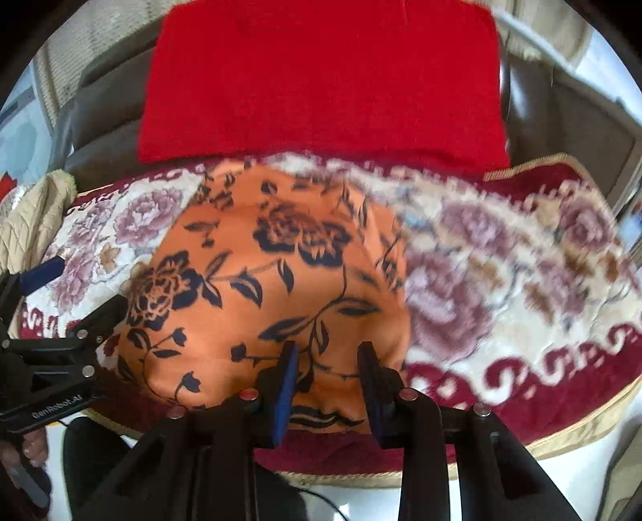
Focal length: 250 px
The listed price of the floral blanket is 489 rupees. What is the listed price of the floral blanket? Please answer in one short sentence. The listed price of the floral blanket is 489 rupees.
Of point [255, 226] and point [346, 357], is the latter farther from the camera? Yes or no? no
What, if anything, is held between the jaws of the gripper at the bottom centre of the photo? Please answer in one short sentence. The gripper is not holding anything between its jaws.
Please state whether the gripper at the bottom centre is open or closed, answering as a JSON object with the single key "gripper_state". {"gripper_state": "open"}
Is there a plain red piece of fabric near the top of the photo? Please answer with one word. Yes
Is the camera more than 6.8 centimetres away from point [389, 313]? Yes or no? yes
